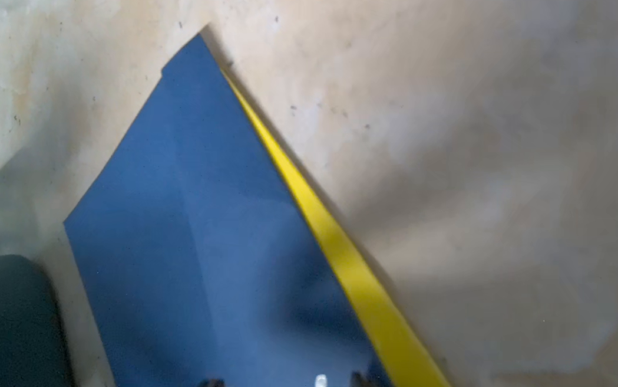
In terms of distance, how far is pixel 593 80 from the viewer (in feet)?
0.237

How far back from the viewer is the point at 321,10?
10.1 cm

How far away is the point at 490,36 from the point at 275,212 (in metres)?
0.064

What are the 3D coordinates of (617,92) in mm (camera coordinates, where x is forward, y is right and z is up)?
(71, 51, 16)

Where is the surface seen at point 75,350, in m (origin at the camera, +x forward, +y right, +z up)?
(0.220, -0.135, -0.084)

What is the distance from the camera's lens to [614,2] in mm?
69

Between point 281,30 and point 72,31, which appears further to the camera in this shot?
point 72,31

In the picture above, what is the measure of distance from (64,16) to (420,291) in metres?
0.202

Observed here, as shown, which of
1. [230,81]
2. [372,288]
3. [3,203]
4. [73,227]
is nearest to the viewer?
[372,288]

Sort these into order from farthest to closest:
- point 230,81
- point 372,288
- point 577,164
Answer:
point 230,81
point 372,288
point 577,164

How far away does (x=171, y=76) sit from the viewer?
13.2 cm

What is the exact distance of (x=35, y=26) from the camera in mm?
208

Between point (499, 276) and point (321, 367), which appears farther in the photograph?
point (321, 367)

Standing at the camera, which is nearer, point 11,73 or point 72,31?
point 72,31

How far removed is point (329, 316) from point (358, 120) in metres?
0.047

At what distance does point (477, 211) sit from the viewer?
8.6 centimetres

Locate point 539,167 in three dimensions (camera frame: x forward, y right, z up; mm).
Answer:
(78, 43, 5)

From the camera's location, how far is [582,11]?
72 millimetres

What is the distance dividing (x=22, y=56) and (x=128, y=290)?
0.168 m

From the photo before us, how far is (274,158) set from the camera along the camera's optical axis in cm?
11.2

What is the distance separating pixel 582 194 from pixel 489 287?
0.93 inches

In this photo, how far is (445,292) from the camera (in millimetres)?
91

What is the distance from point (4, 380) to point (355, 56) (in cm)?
23.1
